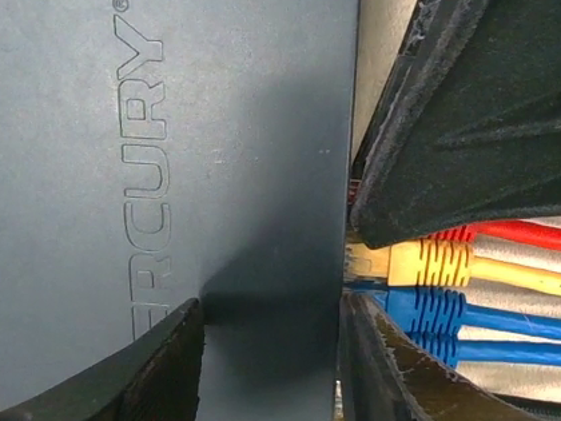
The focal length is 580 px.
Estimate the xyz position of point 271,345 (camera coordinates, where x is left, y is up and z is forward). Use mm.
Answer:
(2, -35, 151)

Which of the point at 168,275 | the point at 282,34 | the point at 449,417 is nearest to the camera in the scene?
the point at 449,417

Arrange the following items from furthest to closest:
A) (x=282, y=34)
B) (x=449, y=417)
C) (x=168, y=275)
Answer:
1. (x=168, y=275)
2. (x=282, y=34)
3. (x=449, y=417)

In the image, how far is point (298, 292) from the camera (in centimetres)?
14.5

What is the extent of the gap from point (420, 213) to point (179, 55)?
6.7 centimetres

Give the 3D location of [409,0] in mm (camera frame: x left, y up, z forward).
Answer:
(-33, 54, 145)

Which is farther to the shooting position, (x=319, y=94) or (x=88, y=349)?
(x=88, y=349)

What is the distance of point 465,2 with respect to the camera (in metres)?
0.09

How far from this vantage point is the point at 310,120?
13.2cm

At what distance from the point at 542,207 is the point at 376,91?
55mm

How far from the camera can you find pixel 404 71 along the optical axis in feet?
0.40

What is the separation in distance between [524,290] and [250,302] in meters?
0.08

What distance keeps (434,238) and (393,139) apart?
4.0 centimetres

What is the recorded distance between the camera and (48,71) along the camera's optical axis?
136 mm

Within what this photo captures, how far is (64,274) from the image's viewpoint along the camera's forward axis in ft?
0.50

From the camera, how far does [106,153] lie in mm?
141

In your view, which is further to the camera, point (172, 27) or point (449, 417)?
point (172, 27)

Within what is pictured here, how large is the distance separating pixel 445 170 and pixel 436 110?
17 mm

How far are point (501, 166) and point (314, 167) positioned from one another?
4.2 centimetres

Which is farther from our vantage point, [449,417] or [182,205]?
[182,205]

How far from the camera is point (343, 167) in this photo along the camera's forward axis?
5.29 inches

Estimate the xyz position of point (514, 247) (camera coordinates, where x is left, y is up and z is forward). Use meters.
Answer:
(-0.066, -0.010, 0.157)

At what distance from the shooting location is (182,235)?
0.14 m
